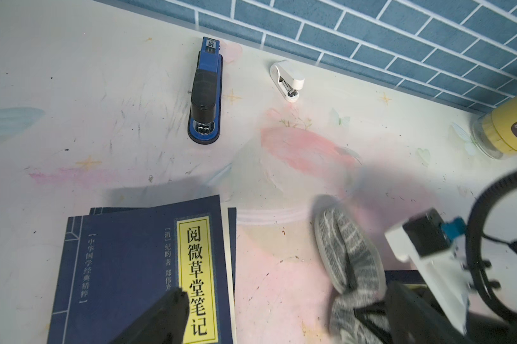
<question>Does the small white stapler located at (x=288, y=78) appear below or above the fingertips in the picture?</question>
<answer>In the picture, the small white stapler located at (x=288, y=78) is above the fingertips.</answer>
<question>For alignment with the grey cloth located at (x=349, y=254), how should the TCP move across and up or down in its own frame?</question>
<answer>To line the gripper up with the grey cloth located at (x=349, y=254) in its own frame, it should move 8.1 centimetres right and 13.2 centimetres down.</answer>
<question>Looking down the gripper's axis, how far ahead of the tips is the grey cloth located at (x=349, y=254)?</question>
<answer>13.7 centimetres in the pointing direction.</answer>
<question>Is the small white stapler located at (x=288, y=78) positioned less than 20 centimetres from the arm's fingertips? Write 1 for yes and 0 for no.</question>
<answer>0</answer>
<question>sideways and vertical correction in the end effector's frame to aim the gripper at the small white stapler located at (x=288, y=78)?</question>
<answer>It's 0.2 centimetres right and 5.4 centimetres up in the gripper's frame.</answer>
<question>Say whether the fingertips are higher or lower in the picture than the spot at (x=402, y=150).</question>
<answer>In the picture, the fingertips appear lower than the spot at (x=402, y=150).</answer>
